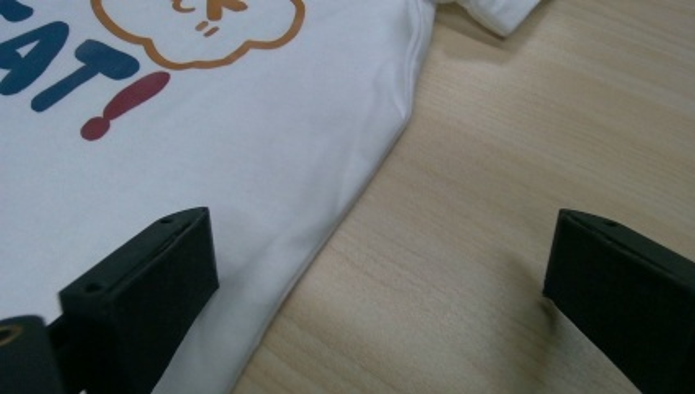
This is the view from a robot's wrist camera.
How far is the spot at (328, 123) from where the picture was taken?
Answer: 5.0 in
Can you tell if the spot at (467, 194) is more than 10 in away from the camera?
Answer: no
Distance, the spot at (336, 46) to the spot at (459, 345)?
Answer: 4.7 in
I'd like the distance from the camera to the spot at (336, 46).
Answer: 5.7 in
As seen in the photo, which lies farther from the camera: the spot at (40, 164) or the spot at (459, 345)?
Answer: the spot at (40, 164)
